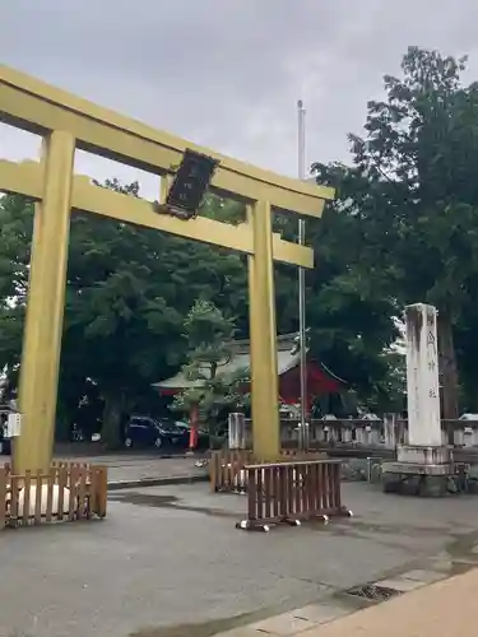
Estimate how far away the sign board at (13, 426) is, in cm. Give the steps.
Endpoints: (14, 412), (12, 438)
Real size ~ 39.2 cm
Size in the image = sqrt((14 - 12)**2 + (438 - 412)**2) = 26 px
Focal length ~ 700 px
Distance from the camera = focal length * real size / size in the image = 700 * 39.2 / 26 = 1055.4 cm
